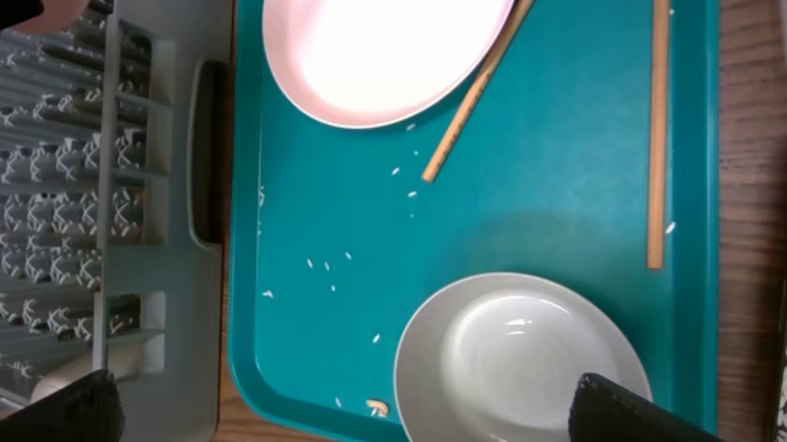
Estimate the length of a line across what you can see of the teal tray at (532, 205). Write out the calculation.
Real span ≈ 30.1 cm
Edges: (232, 212), (716, 212)
Span in pixels = 716 - 232 = 484 px
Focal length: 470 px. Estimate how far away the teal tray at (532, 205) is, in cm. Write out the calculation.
Distance from the camera = focal length × real span / span in pixels = 470 × 30.1 / 484 = 29.2 cm
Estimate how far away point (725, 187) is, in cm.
22.5
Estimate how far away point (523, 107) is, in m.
0.271
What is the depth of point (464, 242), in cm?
28.6
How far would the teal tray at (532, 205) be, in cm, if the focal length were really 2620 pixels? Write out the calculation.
Distance from the camera = focal length × real span / span in pixels = 2620 × 30.1 / 484 = 162.9 cm
